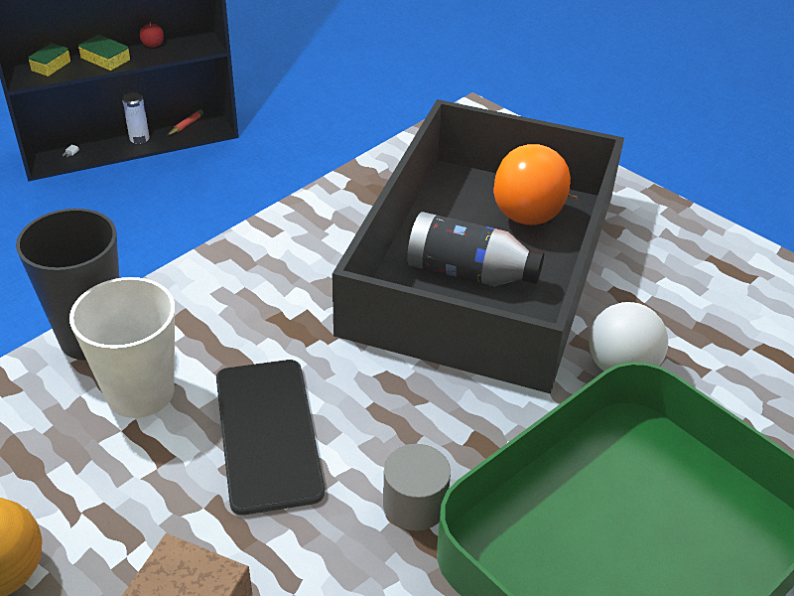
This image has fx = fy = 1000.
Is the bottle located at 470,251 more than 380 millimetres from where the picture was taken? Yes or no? Yes
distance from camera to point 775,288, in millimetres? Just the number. 968
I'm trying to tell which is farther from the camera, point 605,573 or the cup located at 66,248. cup located at 66,248
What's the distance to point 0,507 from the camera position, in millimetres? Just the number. 687
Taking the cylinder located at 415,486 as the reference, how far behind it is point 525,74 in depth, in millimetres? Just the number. 2362
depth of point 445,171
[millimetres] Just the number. 1091
